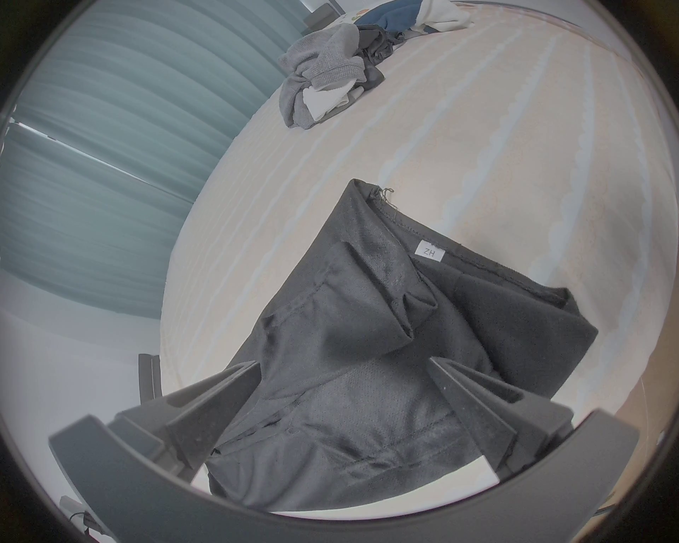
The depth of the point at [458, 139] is 127 mm.
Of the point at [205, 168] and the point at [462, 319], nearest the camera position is the point at [462, 319].
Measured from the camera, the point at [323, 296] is 158 mm away.
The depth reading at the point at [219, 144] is 1043 mm.
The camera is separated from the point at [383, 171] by 166 mm.
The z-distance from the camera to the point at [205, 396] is 49 mm.
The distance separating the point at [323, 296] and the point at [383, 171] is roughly 135 mm.
